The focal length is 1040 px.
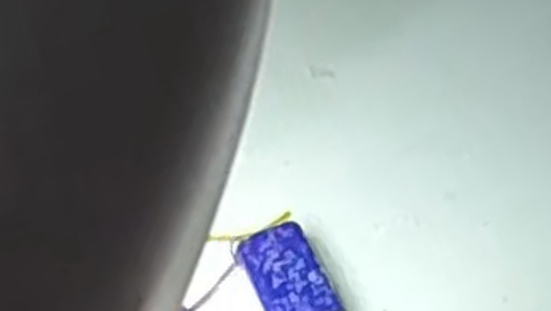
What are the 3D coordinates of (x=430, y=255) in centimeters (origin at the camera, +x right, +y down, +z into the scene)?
(5.2, 3.3, 34.4)

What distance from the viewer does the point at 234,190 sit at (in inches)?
14.74

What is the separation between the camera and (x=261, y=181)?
0.376 meters

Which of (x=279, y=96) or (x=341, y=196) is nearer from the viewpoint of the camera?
(x=341, y=196)

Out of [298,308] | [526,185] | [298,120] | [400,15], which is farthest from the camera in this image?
[400,15]

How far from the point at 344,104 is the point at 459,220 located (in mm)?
73

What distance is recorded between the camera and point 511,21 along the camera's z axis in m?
0.414

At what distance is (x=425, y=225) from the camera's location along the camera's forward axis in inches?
13.91

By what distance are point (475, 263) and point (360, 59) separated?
11.4 centimetres

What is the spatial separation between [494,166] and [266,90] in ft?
0.319

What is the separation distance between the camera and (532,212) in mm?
351

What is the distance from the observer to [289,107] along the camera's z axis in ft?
1.319

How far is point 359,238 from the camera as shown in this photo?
0.352 metres

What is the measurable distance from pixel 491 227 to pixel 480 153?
0.113ft

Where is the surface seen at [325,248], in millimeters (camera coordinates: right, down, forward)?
(17, 31, 352)

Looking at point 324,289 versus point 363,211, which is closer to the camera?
point 324,289

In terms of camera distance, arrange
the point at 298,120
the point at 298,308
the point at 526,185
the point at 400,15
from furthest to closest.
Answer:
the point at 400,15 → the point at 298,120 → the point at 526,185 → the point at 298,308

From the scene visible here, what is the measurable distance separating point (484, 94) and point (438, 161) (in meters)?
0.037

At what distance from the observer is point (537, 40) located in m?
0.402

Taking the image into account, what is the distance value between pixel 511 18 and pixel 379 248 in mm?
124

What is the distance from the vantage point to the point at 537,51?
0.398 m

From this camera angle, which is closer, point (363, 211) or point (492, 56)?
point (363, 211)

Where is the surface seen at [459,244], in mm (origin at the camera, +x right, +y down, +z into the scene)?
(62, 30, 346)
